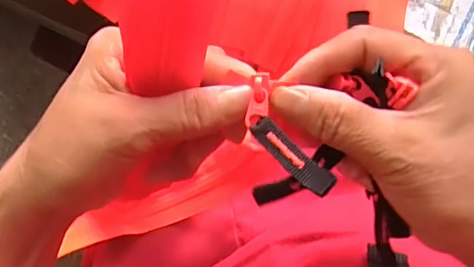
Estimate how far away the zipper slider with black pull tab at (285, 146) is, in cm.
20.5
